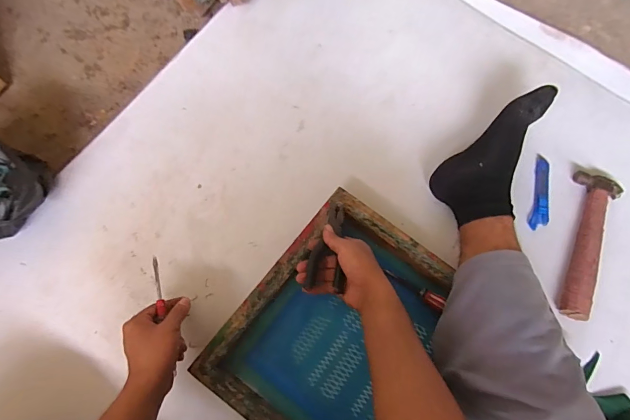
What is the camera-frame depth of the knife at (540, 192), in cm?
66.0
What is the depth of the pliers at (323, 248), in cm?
56.3
